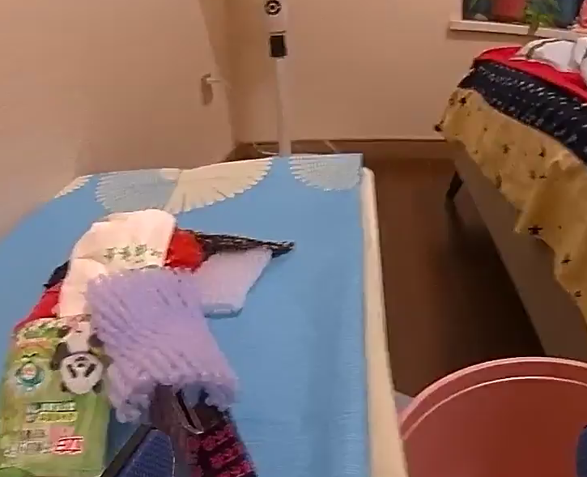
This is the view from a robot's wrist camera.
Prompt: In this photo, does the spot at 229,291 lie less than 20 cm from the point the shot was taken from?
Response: no

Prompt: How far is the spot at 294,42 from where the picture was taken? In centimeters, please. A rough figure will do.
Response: 155 cm

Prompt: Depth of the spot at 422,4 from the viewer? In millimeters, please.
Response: 1456 mm

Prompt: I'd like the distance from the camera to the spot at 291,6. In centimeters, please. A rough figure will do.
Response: 149 cm

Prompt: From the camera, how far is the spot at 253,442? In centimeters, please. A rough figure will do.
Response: 27 cm

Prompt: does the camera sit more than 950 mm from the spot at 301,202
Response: no

